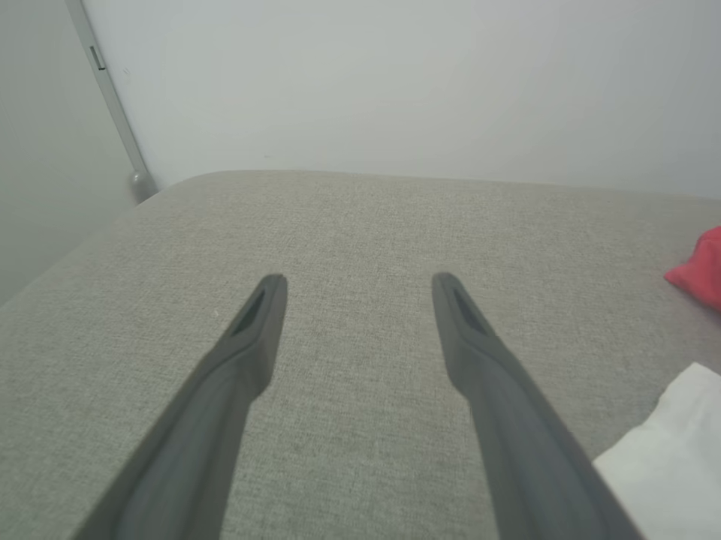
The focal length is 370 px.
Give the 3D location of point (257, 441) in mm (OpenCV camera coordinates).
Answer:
(-49, 82, 178)

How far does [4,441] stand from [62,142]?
22.80 inches

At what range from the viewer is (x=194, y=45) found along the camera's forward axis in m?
0.583

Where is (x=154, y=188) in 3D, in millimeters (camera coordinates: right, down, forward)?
(-439, -174, 785)

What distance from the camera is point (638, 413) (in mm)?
173

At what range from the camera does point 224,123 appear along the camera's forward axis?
65.7cm

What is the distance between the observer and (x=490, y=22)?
46.8 cm

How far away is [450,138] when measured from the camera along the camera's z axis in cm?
57.2

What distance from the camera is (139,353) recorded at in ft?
0.740

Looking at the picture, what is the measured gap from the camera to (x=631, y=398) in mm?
179

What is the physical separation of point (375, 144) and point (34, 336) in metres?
0.506

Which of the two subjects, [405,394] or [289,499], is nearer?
[289,499]

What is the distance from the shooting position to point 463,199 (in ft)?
1.196

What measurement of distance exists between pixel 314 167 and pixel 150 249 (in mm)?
397

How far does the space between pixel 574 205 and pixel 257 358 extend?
0.358 metres

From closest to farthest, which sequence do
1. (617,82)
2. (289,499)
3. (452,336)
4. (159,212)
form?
(452,336) → (289,499) → (159,212) → (617,82)

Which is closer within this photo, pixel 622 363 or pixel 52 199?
pixel 622 363

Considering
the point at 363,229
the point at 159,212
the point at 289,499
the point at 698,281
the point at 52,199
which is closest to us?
the point at 289,499

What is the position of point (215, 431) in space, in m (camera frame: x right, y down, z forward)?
(-0.025, 0.028, 0.065)

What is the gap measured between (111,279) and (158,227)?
0.253 ft

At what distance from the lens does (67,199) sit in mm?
611

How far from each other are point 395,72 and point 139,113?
0.492 m

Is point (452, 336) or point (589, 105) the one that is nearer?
point (452, 336)
